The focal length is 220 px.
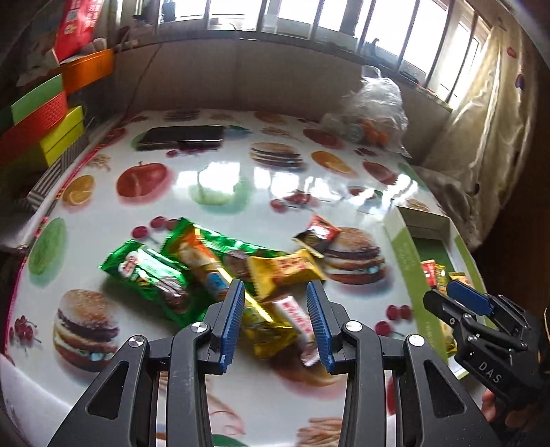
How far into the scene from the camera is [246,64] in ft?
1.443

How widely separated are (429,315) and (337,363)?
7.76 inches

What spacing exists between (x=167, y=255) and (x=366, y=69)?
54.4cm

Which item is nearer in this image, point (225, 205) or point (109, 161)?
point (225, 205)

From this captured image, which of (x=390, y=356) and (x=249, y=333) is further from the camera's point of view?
(x=249, y=333)

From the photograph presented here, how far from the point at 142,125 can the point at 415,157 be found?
87.7 centimetres

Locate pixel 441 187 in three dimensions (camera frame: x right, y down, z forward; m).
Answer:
(0.554, -0.126, 0.553)

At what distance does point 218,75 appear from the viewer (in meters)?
0.446

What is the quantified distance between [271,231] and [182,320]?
138mm

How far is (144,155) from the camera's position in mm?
308

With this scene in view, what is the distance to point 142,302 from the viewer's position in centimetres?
16.3

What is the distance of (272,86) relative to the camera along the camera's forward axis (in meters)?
0.488

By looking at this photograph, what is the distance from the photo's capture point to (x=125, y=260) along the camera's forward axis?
0.169m

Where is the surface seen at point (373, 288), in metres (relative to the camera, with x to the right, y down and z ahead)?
(0.112, 0.073, 0.218)

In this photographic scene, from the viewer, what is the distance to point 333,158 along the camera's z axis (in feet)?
1.308

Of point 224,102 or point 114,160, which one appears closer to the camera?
point 114,160

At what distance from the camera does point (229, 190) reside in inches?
11.10
